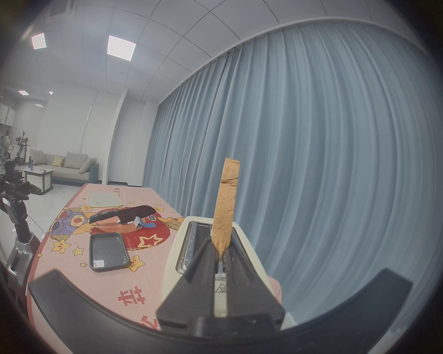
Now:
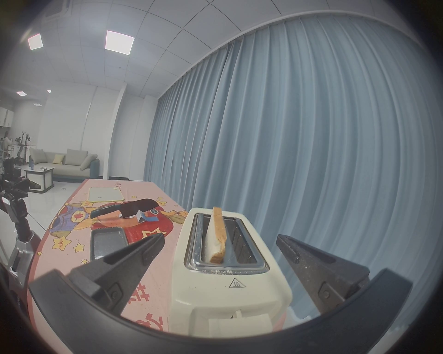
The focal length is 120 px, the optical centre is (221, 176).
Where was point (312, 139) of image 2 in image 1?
[308, 146]
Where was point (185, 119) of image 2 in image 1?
[184, 125]
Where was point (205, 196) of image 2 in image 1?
[203, 202]
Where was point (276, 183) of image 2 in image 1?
[273, 189]
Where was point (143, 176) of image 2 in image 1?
[142, 181]
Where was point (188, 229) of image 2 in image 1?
[182, 237]
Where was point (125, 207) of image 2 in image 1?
[123, 213]
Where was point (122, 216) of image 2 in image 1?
[120, 222]
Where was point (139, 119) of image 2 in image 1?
[139, 124]
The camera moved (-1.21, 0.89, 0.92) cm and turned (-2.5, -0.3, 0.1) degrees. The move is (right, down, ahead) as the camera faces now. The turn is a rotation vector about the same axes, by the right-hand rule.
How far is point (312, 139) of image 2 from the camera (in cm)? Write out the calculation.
Match in image 1: (308, 146)
Lens distortion: too large to triangulate
Depth by eye ≈ 59.1 cm
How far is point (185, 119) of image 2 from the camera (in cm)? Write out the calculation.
Match in image 1: (184, 125)
Lens distortion: too large to triangulate
Depth by eye ≈ 168.3 cm
